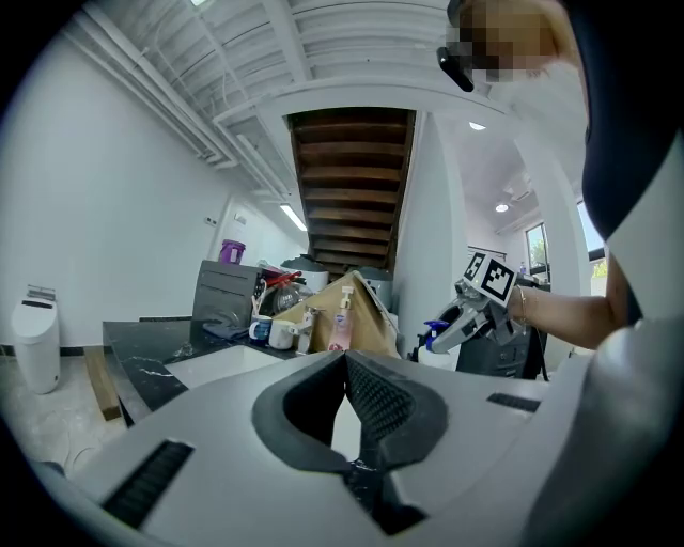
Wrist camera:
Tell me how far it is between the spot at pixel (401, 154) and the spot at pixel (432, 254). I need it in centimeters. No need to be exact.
Approx. 112 cm

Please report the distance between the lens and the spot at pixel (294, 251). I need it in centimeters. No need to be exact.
Approx. 420 cm

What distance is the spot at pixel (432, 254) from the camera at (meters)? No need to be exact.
Approx. 1.03 m

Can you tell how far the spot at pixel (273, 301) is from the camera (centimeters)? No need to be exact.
Approx. 84 cm

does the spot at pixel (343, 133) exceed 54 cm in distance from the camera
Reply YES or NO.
YES

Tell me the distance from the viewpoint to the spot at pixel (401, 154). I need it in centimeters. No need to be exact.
Approx. 136 cm

